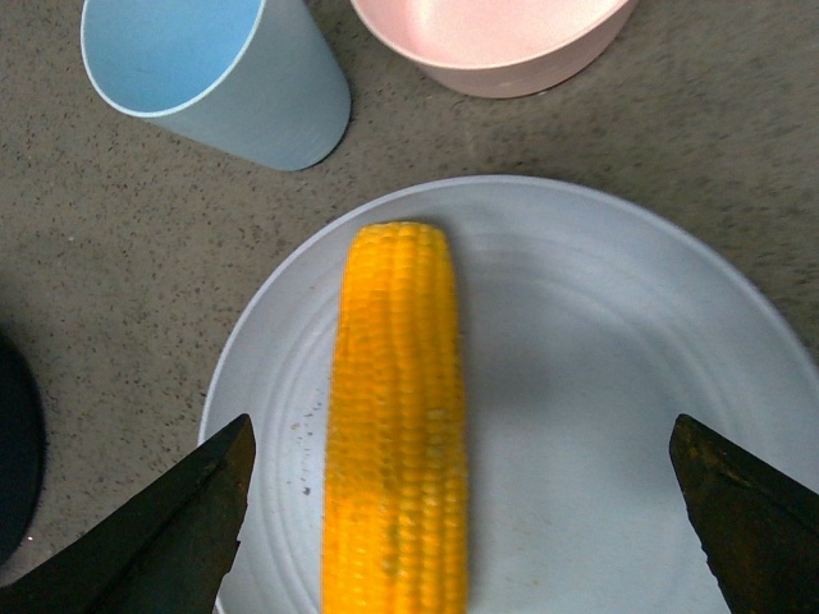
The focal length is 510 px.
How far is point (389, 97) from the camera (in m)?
0.223
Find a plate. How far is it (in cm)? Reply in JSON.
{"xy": [607, 325], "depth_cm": 18.1}
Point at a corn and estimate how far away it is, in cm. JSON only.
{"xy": [393, 557], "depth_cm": 15.5}
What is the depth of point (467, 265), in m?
0.195
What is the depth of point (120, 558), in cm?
6.3
